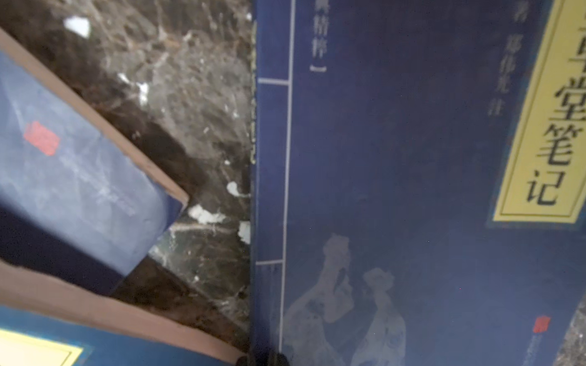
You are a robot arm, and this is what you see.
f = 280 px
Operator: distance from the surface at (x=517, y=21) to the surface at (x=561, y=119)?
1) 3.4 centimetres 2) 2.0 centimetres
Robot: 1) 3.4 centimetres
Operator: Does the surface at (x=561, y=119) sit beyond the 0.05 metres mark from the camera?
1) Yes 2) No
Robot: 1) Yes
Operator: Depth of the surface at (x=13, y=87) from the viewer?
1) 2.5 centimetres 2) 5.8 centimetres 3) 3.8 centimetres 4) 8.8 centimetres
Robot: 2) 5.8 centimetres
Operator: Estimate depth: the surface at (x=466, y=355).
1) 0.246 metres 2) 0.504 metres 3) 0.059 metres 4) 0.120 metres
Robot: 4) 0.120 metres
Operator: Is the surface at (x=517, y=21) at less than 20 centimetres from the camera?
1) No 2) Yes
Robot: 2) Yes
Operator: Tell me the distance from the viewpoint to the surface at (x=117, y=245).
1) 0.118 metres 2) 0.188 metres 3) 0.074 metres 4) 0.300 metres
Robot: 3) 0.074 metres
